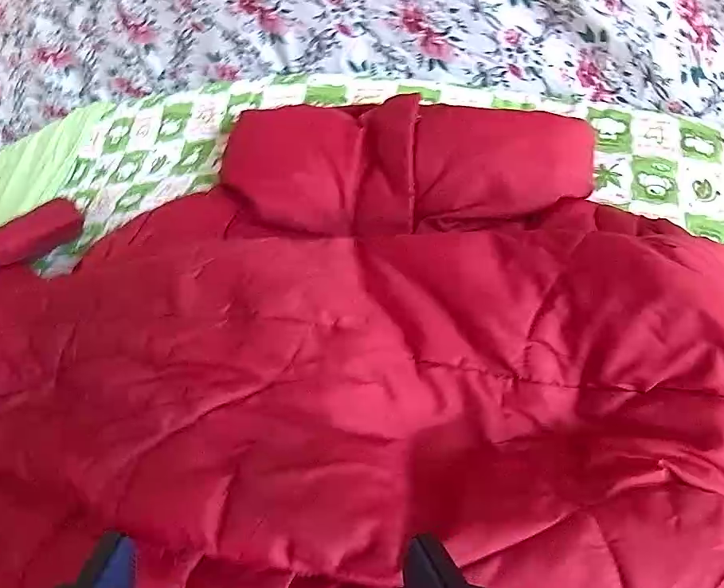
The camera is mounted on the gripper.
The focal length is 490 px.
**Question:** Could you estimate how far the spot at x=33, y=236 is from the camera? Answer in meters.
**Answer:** 0.340 metres.

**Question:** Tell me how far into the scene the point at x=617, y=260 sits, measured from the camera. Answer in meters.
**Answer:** 0.187 metres.

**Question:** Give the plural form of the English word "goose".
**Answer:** Geese

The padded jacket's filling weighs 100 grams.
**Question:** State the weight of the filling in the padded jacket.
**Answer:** The filling in the padded jacket weighs 100 grams.

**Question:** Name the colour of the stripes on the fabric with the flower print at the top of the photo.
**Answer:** It has no stripes; it's floral.

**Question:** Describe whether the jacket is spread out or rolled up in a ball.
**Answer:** Spread out

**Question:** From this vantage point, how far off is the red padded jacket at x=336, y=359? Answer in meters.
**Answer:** 0.201 metres.

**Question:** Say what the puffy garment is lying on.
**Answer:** The puffy garment is lying on a green and white checked cloth.

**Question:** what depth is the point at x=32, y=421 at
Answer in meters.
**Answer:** 0.202 metres.

